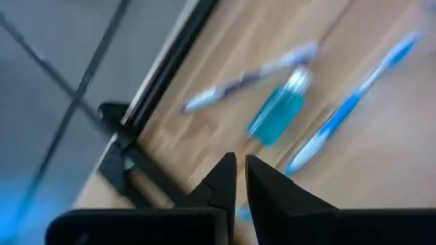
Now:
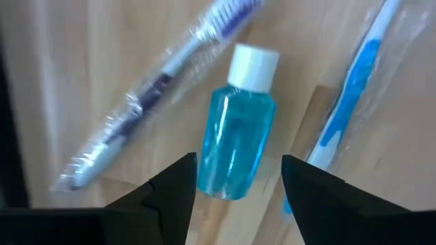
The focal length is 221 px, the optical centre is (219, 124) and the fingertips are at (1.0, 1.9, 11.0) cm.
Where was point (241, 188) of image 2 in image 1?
[268, 141]
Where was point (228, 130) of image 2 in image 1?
[276, 106]
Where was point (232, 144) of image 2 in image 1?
[275, 114]
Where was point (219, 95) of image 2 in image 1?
[279, 89]
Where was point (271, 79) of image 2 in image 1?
[305, 90]
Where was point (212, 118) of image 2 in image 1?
[271, 99]
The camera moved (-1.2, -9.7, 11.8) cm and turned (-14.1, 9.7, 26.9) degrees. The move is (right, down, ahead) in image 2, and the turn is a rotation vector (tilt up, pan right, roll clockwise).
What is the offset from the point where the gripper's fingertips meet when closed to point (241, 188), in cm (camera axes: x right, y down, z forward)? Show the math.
Match in image 1: (268, 141)
Lens distortion: small
Without the rotation = (268, 141) rotated by (14.1, -9.7, -26.9) degrees = (221, 73)
Shift in y = 73 − 188 = -115 px
Pixels from centre = 73 − 124 = -51 px
Depth = (focal length × move down − pixels from centre × move ahead) ÷ shift = (221 × (-9.7) − (-51) × 11.8) ÷ (-115) = (-2143.7 − (-601.8)) ÷ (-115) = -1541.9 ÷ (-115) = 13.4 cm
Right of the camera = (x − centre x) × depth ÷ focal length = (241 − 219) × 13.4 ÷ 221 = 1.3 cm
Down from the camera = (y − centre y) × depth ÷ focal length = (188 − 124) × 13.4 ÷ 221 = 3.9 cm
Offset = (right, down, depth) − fingertips = (1.3, 3.9, 13.4) − (1.0, 1.9, 11.0) = (0.3, 2.0, 2.4) cm
Would the fingertips close on that exact spot? no
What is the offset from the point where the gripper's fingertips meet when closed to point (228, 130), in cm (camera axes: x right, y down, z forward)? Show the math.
Match in image 1: (276, 106)
Lens distortion: small
Without the rotation = (276, 106) rotated by (14.1, -9.7, -26.9) degrees = (213, 35)
Shift in y = 35 − 130 = -95 px
Pixels from centre = 35 − 124 = -89 px
Depth = (focal length × move down − pixels from centre × move ahead) ÷ shift = (221 × (-9.7) − (-89) × 11.8) ÷ (-95) = (-2143.7 − (-1050.2)) ÷ (-95) = -1093.5 ÷ (-95) = 11.5 cm
Right of the camera = (x − centre x) × depth ÷ focal length = (228 − 219) × 11.5 ÷ 221 = 0.5 cm
Down from the camera = (y − centre y) × depth ÷ focal length = (130 − 124) × 11.5 ÷ 221 = 0.3 cm
Offset = (right, down, depth) − fingertips = (0.5, 0.3, 11.5) − (1.0, 1.9, 11.0) = (-0.5, -1.6, 0.5) cm
Would the fingertips close on that exact spot? maybe
